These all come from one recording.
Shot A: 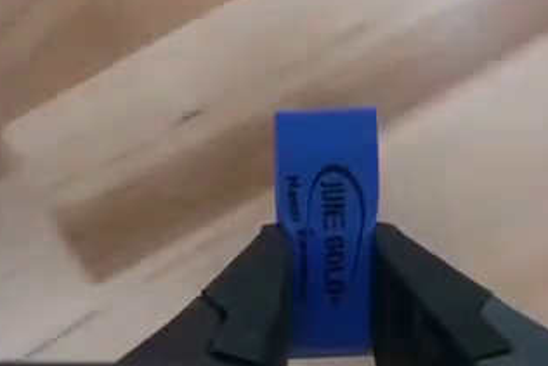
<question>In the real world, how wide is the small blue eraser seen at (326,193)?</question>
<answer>0.6 in</answer>
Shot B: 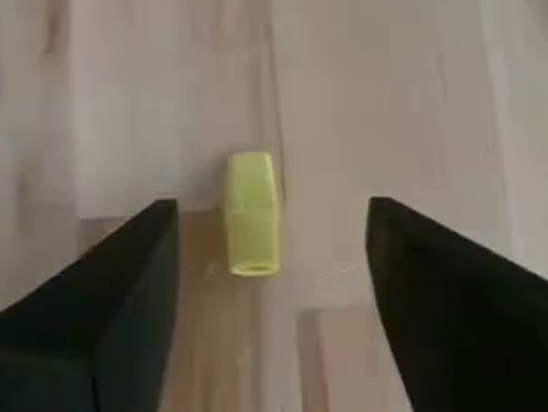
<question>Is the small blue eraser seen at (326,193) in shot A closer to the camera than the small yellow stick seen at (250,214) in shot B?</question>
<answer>yes</answer>
